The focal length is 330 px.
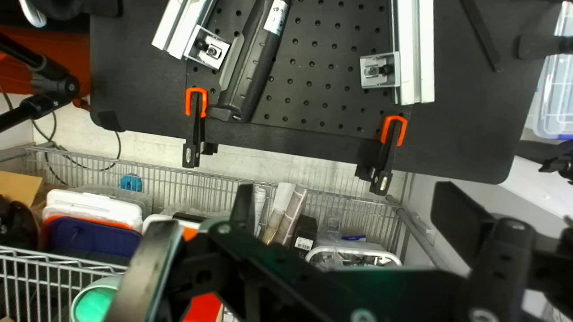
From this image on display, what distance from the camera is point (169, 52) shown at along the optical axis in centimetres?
40.8

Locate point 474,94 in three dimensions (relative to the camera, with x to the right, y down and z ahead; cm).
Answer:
(24.6, -8.7, 42.9)

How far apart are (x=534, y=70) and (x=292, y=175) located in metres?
0.887

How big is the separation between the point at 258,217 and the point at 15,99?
95.9 cm

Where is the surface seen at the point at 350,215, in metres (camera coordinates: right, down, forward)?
(0.230, 0.196, 1.172)

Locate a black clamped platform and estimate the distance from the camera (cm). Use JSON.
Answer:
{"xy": [313, 89], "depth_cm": 43.2}

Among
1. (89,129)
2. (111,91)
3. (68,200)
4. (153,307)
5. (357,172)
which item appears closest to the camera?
(153,307)

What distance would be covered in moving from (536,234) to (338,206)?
1.056 meters

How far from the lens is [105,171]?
49.46 inches

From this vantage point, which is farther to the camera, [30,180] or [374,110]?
[30,180]

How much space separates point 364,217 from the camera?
117.5 cm

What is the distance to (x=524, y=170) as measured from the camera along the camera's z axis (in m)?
0.628

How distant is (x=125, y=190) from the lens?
122.0cm

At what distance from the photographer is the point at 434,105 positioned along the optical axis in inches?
17.13

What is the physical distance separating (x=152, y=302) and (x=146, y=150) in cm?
127.0

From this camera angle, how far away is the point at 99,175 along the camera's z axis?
1262 millimetres

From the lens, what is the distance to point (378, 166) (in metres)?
0.433

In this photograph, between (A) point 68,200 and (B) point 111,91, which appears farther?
(A) point 68,200
